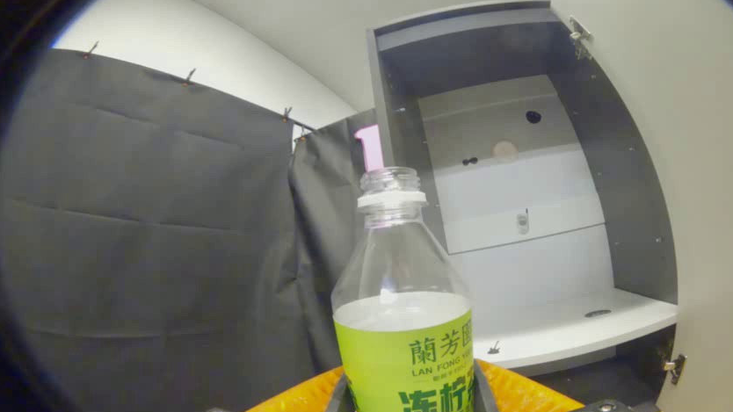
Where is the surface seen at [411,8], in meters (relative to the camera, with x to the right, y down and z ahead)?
(0.290, -1.863, 1.752)

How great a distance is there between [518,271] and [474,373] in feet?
1.672

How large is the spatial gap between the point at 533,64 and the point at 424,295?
726 mm

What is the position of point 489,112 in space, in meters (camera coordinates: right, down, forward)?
(0.306, -0.278, 0.630)

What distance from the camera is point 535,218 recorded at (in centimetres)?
53.3

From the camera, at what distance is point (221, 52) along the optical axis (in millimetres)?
1648

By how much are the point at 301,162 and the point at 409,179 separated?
4.183ft

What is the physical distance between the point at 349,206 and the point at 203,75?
1486 millimetres

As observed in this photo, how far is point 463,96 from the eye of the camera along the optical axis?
2.199ft

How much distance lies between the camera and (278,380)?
80.8 centimetres

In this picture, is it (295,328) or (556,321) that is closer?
(556,321)

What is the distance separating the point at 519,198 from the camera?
557 millimetres

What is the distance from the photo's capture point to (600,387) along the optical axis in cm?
28.9

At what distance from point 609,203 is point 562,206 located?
4.42 inches

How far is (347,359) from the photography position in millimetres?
102

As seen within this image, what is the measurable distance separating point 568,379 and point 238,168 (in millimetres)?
1348

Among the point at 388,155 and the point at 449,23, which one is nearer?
the point at 388,155

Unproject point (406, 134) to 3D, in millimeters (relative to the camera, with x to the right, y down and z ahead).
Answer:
(68, -143, 477)

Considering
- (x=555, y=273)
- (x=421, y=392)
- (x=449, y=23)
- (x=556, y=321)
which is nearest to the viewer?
(x=421, y=392)

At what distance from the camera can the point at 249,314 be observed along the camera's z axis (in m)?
0.879

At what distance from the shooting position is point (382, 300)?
0.323 ft

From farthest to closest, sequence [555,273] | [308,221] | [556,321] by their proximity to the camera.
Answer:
[308,221] → [555,273] → [556,321]
